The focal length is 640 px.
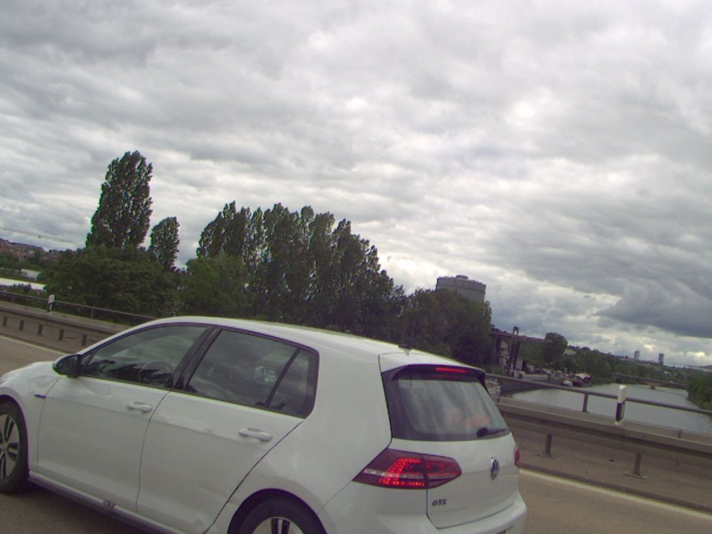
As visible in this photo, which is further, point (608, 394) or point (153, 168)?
point (153, 168)

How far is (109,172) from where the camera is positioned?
6748 cm

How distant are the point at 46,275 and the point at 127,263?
6.84 meters

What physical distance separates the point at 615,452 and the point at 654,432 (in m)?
0.72

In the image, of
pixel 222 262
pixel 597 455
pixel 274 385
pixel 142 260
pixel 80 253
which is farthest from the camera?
pixel 222 262

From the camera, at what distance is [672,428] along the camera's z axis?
926cm

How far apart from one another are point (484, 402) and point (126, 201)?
68401 millimetres

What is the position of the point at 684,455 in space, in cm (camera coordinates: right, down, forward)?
(436, 241, 803)

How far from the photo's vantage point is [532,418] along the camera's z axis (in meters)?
3.62

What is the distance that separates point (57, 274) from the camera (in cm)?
5929

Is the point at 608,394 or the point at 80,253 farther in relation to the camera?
the point at 80,253

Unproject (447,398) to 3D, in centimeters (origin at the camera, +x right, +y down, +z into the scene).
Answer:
(43, 58, 289)

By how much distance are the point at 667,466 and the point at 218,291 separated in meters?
67.6

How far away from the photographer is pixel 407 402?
120 inches

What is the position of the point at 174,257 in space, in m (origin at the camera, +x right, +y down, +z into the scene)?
(-21.81, -0.94, 79.79)

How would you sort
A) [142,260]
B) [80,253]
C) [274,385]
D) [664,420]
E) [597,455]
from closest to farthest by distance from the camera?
[274,385], [664,420], [597,455], [80,253], [142,260]

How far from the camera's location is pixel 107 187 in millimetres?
67254

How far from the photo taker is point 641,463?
864 centimetres

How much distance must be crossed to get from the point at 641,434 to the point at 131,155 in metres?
65.7

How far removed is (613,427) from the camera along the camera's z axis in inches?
375

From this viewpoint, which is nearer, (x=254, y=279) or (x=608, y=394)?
(x=608, y=394)

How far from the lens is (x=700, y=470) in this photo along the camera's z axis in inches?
354

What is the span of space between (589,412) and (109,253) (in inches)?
2307
